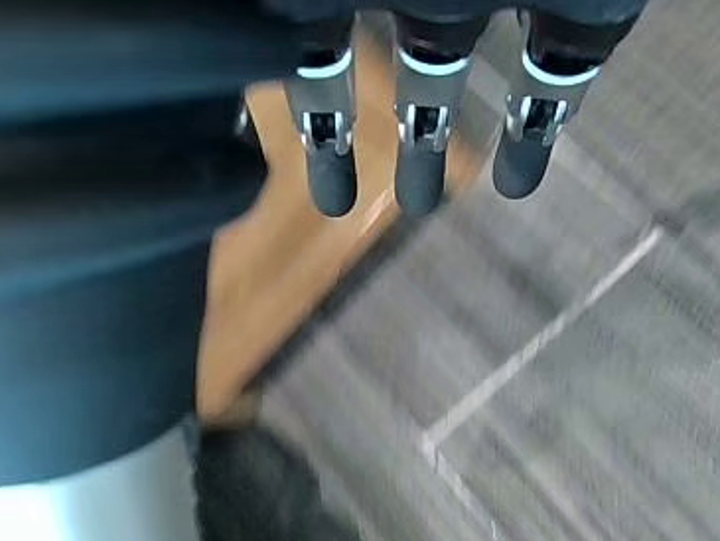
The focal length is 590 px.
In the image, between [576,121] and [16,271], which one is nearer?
[16,271]

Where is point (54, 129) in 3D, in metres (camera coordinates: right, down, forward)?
(-0.024, -0.011, 0.049)

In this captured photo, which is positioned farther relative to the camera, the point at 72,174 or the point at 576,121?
the point at 576,121

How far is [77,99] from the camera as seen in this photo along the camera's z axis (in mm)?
48

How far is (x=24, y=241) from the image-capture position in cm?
4.9

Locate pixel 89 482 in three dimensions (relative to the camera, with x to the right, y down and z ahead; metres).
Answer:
(-0.029, 0.023, 0.062)

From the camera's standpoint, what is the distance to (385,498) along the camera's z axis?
2.053ft

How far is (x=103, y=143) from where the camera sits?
51 millimetres

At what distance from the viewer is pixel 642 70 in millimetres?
580

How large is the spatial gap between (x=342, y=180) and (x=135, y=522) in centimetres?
12.6

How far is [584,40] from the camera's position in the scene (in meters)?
0.112

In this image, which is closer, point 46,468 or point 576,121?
point 46,468

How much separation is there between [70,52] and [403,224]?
640 millimetres

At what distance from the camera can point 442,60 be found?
0.143 meters

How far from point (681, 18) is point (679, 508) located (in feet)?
1.447

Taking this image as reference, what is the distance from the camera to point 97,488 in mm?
63

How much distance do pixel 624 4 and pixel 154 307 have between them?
0.075 meters

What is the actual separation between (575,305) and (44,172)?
0.571m

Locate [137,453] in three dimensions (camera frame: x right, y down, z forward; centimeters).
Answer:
(-2.4, 2.0, 6.4)

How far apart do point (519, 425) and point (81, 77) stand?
581 millimetres

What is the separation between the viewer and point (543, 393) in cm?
56.7
